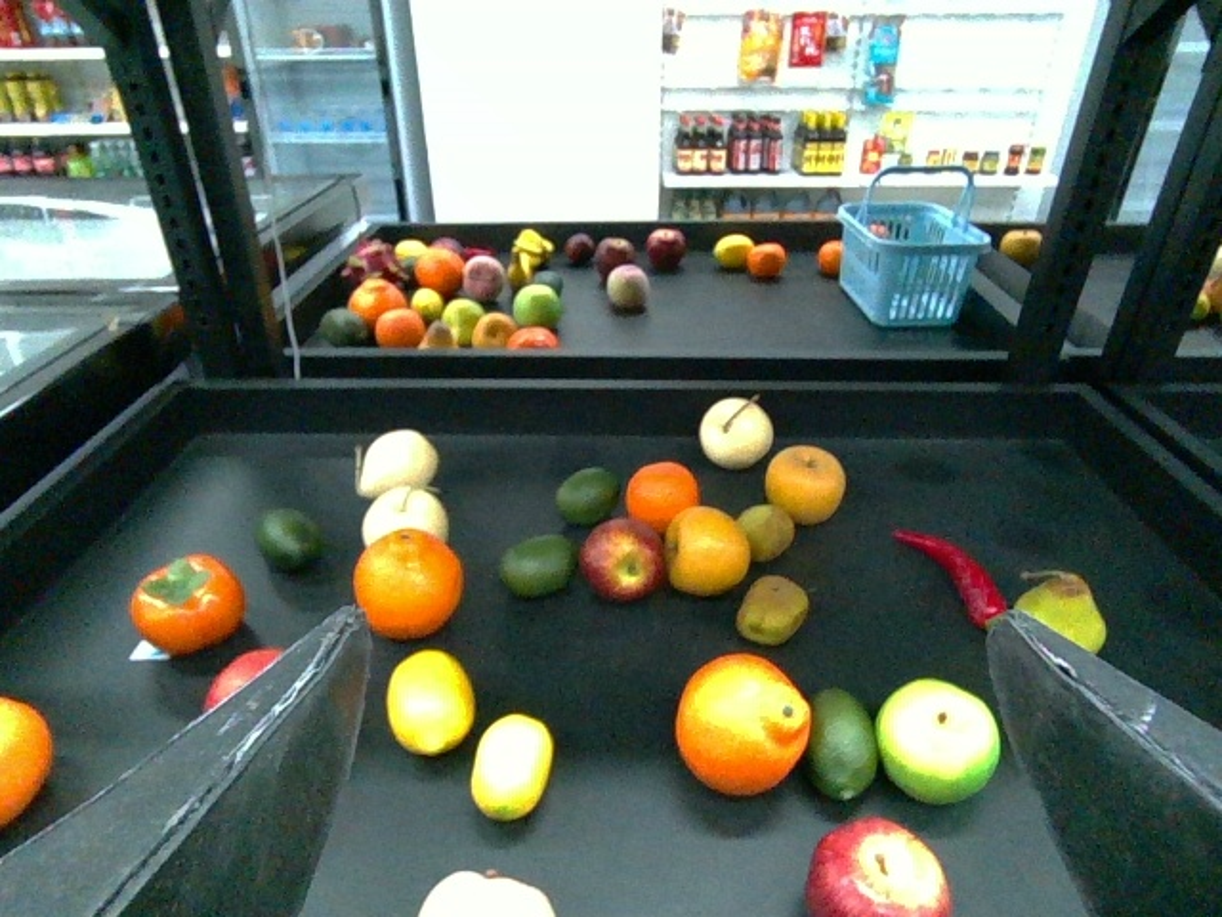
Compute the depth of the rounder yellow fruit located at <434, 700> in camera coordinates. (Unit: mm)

568 mm

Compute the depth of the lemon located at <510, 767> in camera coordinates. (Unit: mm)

526 mm

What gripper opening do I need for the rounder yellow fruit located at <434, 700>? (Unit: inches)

2.7 in

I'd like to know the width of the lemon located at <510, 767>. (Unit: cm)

5.4 cm

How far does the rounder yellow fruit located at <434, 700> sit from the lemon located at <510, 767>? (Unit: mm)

83 mm

